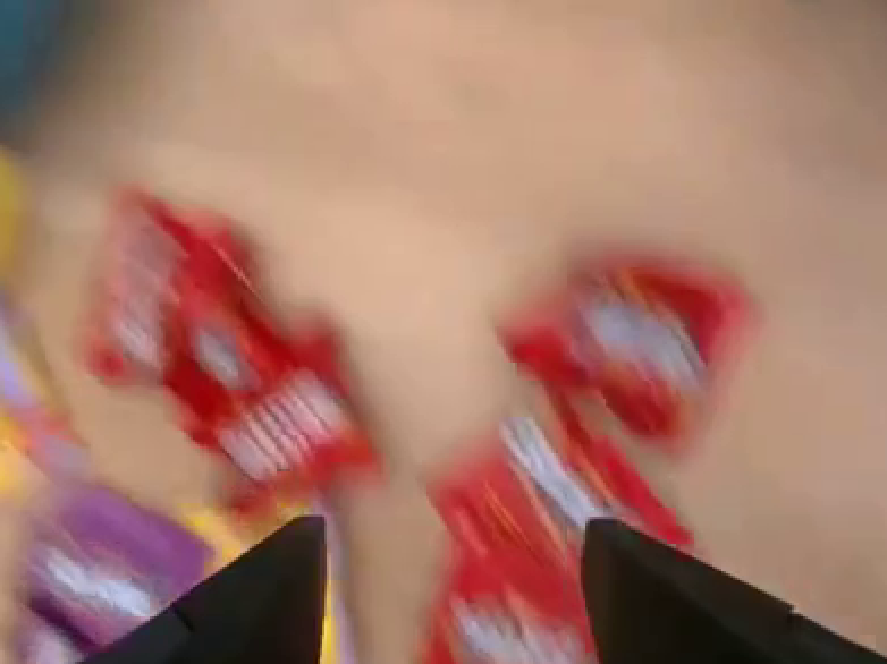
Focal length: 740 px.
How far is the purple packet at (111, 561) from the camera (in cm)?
31.6
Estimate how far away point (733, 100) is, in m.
0.271
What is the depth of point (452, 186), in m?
0.293
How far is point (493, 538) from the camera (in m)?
0.286
